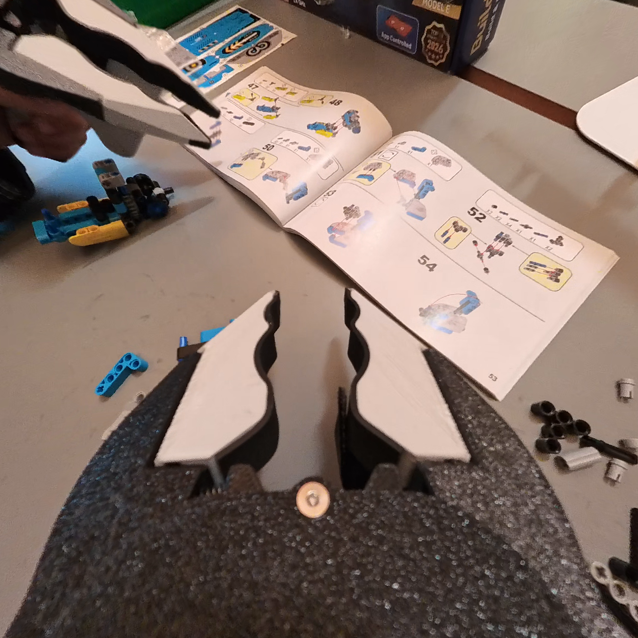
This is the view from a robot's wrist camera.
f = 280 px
pixel x=79, y=438–pixel x=26, y=339 distance (cm): 9.7
pixel x=26, y=339 depth from viewpoint (cm): 20.7
pixel x=79, y=438 z-depth (cm): 17.4
pixel x=132, y=142 depth (from camera) (cm): 20.8
distance to pixel x=472, y=123 minus distance to pixel x=485, y=191 (cm): 3.7
true distance pixel x=485, y=191 to pixel x=132, y=142 (cm): 26.1
pixel x=502, y=241 ↔ pixel x=161, y=104 distance (cm): 24.7
